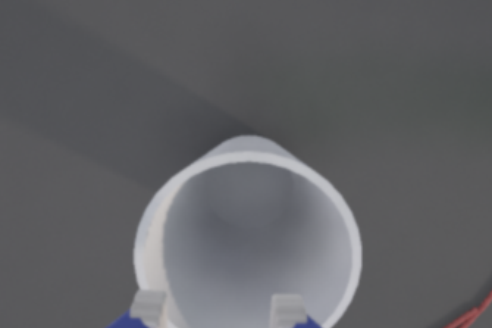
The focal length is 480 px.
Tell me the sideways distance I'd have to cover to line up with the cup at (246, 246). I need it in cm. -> right: 1.2
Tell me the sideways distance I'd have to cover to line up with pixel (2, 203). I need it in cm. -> left: 13.1
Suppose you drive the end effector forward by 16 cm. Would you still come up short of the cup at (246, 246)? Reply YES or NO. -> NO
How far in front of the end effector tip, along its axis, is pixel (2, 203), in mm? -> 131
